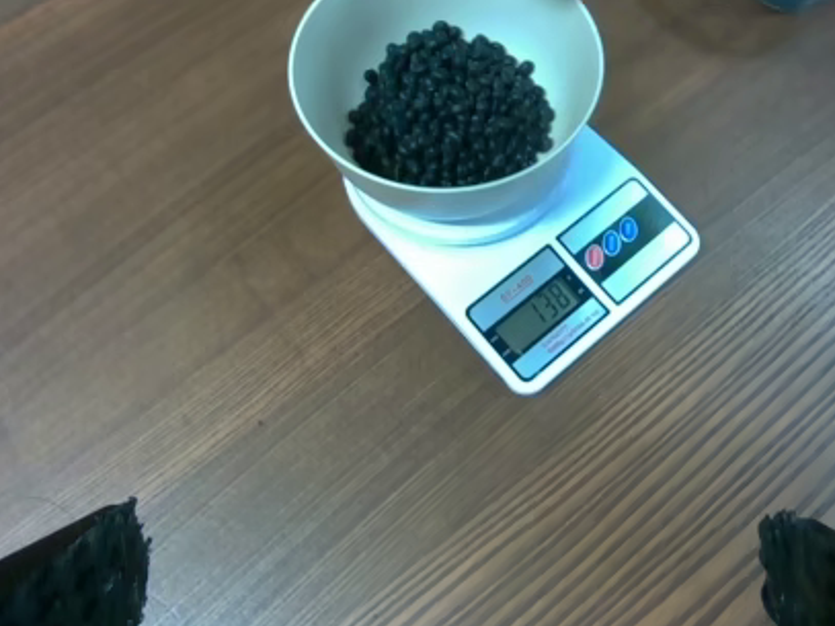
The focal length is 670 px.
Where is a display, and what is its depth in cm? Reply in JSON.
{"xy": [552, 300], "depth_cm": 39.1}
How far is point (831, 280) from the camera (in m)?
0.415
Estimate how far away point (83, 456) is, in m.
0.382
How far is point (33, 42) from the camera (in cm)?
49.0
